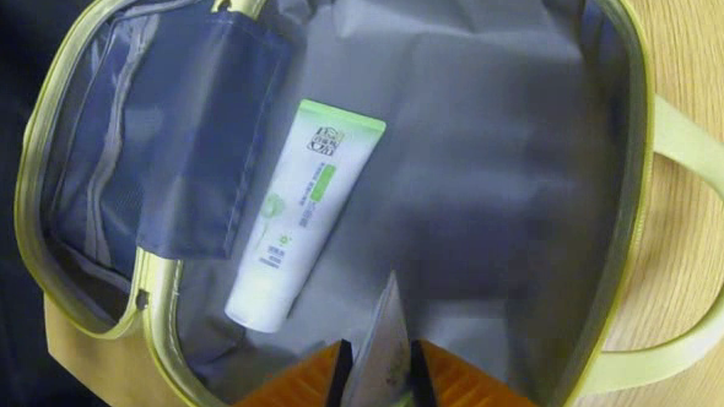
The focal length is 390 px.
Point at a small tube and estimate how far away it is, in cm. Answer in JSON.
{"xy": [335, 136], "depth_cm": 22.5}
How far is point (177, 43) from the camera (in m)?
0.257
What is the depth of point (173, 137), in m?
0.196
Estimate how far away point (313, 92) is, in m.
0.241
